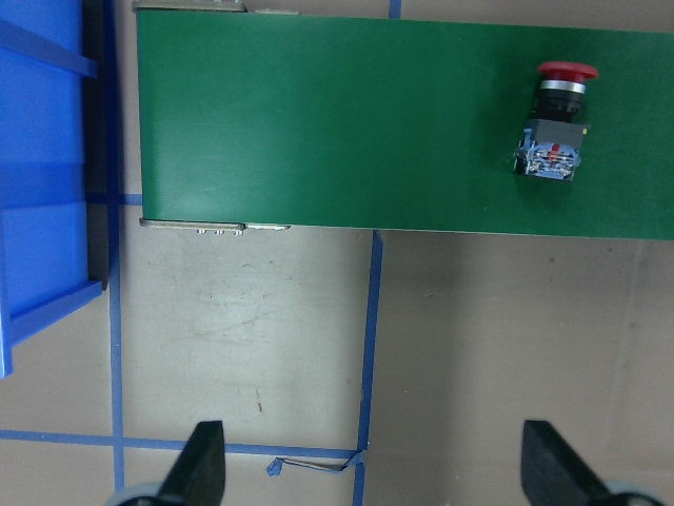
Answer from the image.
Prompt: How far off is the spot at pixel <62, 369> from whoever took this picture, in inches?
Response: Looks like 18.3 in.

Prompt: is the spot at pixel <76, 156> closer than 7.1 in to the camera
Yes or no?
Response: no

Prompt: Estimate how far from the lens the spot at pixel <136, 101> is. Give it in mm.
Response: Approximately 421 mm.

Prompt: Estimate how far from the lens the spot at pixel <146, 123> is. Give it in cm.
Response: The depth is 35.8 cm.

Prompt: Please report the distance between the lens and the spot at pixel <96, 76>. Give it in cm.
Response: Maybe 40.9 cm.

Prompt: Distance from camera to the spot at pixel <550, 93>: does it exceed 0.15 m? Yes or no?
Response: yes

